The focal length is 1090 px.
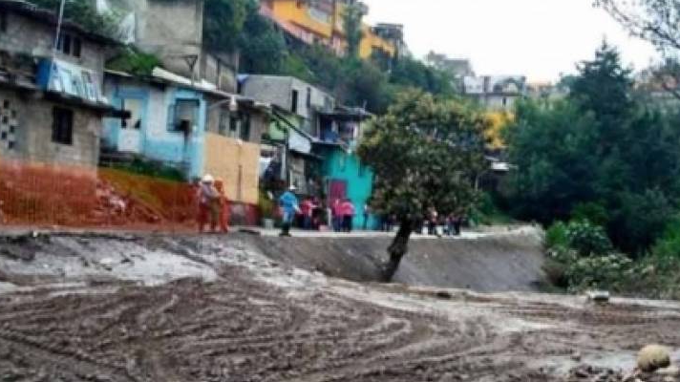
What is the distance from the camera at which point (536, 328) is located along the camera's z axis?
1853cm

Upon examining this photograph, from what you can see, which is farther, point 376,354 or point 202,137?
point 202,137

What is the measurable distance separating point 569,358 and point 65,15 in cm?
3394

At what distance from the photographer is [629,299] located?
29.5 metres

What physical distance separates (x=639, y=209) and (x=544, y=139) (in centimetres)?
701

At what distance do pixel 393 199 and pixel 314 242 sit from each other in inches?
112

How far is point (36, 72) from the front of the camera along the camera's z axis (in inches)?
1401

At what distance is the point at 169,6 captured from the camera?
56.0 meters

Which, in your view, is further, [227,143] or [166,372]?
[227,143]

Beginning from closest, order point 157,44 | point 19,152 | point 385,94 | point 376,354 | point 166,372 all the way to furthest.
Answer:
point 166,372 → point 376,354 → point 19,152 → point 157,44 → point 385,94

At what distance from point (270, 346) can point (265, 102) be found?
45131mm

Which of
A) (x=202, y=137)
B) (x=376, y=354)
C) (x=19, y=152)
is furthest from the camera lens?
(x=202, y=137)

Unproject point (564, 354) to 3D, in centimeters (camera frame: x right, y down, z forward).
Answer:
(315, 229, 1513)

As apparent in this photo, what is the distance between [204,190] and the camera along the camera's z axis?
3090cm

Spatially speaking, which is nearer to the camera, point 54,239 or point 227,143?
point 54,239

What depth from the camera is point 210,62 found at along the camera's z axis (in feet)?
192

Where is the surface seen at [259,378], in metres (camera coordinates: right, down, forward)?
(-0.86, 2.01, 11.68)

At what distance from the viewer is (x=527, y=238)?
2119 inches

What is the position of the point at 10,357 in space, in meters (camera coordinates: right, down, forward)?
(-3.56, 1.80, 11.86)

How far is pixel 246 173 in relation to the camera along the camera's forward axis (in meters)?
46.3

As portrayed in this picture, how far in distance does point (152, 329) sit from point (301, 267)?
1506 centimetres

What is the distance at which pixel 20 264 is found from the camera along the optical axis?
20240 millimetres

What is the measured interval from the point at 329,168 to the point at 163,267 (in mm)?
37086
